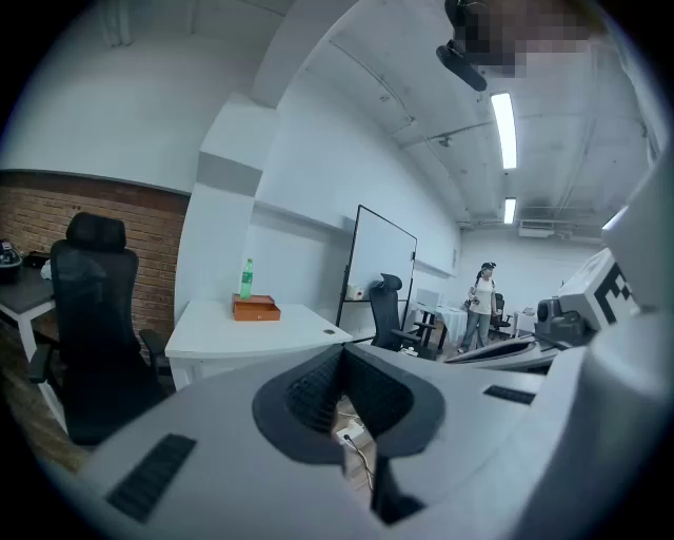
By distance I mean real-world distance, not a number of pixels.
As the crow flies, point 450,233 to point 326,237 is 3.58m.
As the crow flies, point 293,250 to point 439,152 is 2.54m.
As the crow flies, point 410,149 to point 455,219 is 2.93m.
